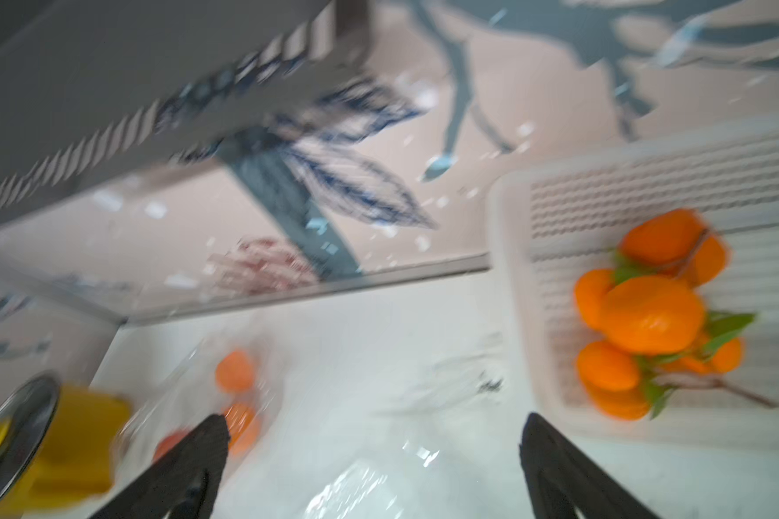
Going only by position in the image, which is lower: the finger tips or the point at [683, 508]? In the image, the point at [683, 508] appears lower than the finger tips.
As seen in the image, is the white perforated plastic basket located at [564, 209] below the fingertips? No.
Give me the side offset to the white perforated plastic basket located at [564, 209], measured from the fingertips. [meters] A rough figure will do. Something like 0.22 meters right.
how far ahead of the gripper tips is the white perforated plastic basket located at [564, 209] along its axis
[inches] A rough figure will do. 11 inches or so.
